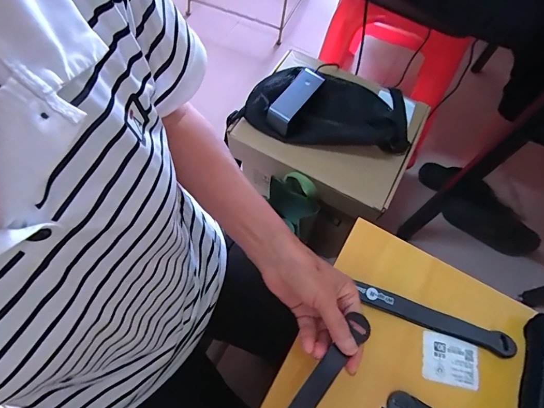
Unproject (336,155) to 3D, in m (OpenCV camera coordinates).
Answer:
(0.120, -0.090, 0.647)

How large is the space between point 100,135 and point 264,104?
492 mm

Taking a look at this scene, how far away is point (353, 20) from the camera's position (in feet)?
2.606

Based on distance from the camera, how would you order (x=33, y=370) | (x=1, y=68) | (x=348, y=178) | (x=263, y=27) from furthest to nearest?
(x=263, y=27) > (x=348, y=178) > (x=33, y=370) > (x=1, y=68)

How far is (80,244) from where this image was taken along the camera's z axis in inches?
8.34

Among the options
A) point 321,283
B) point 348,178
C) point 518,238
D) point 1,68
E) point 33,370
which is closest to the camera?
point 1,68

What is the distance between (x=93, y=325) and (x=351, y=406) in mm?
260

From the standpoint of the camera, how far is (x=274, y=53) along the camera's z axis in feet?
4.349

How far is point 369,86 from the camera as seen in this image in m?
0.724

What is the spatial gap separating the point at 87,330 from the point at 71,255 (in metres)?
0.065

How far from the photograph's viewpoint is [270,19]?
1.324 meters

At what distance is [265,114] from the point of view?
66.3 centimetres

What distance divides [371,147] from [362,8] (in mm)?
329

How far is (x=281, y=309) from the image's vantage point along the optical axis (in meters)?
0.510

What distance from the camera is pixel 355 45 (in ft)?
4.041

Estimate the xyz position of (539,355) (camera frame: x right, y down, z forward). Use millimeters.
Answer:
(281, 160, 372)

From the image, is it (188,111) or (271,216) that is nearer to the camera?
(271,216)

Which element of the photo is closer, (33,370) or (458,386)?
(33,370)

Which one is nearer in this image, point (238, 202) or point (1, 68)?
point (1, 68)

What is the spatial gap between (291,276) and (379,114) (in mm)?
458

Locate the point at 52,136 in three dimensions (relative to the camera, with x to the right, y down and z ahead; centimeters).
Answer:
(-10.2, -3.1, 16.0)

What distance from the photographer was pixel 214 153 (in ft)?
1.221

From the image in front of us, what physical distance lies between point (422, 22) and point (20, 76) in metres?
0.821
